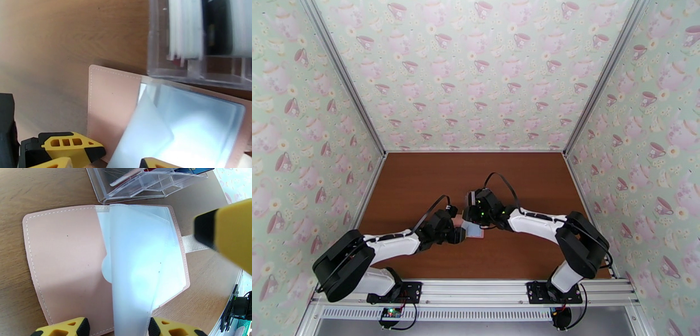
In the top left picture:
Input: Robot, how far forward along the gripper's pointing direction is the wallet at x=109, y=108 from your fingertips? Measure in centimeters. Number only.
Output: 9.0
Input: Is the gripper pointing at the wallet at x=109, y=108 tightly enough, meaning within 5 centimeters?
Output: Yes
